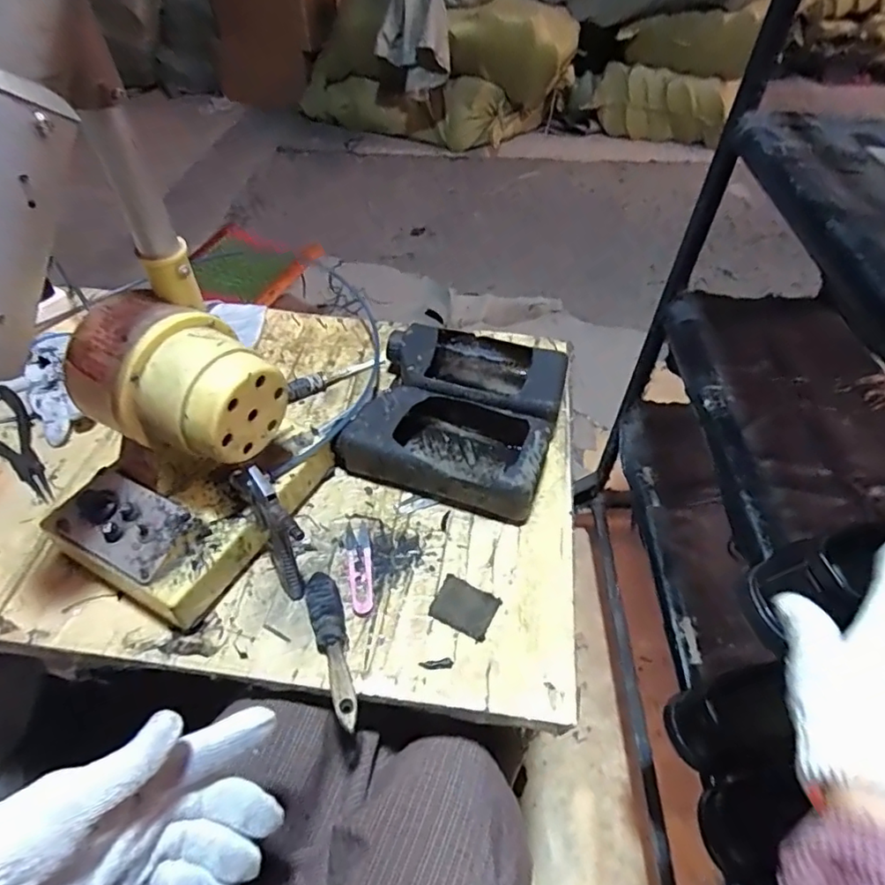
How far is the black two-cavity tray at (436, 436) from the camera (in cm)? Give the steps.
Opposite edges: (333, 440), (534, 501)
True size ≈ 24.4 cm
Apparent size = √((534 - 333)² + (501 - 440)²) = 210 px
Focal length ≈ 560 px
Depth = focal length · true size / apparent size = 560 · 24.4 / 210 = 65.1 cm
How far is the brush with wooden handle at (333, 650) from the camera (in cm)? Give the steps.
Opposite edges: (314, 573), (354, 733)
True size ≈ 14.3 cm
Apparent size = √((354 - 314)² + (733 - 573)²) = 165 px
Depth = focal length · true size / apparent size = 560 · 14.3 / 165 = 48.5 cm
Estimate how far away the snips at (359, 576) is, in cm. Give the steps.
Opposite edges: (356, 525), (366, 617)
True size ≈ 8.9 cm
Apparent size = √((366 - 356)² + (617 - 525)²) = 93 px
Depth = focal length · true size / apparent size = 560 · 8.9 / 93 = 53.6 cm
